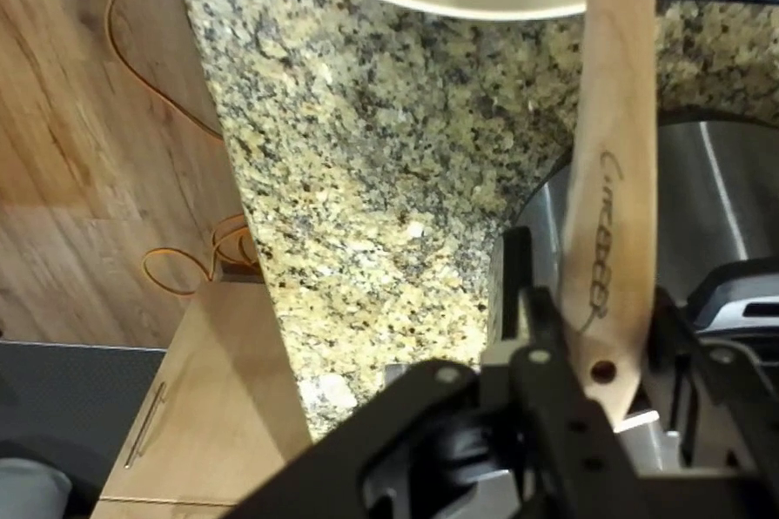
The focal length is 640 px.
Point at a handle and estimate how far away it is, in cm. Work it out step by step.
Location: (606, 282)
Endpoints: (568, 188), (656, 192)
Size in pixels = sqrt((656 - 568)^2 + (192 - 188)^2) = 88 px
Physical size ≈ 2.1 cm
Distance = focal length * physical size / size in pixels = 640 * 2.1 / 88 = 15.3 cm
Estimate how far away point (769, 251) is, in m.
0.30
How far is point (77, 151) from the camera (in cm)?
155.4
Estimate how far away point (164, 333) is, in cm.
207.6
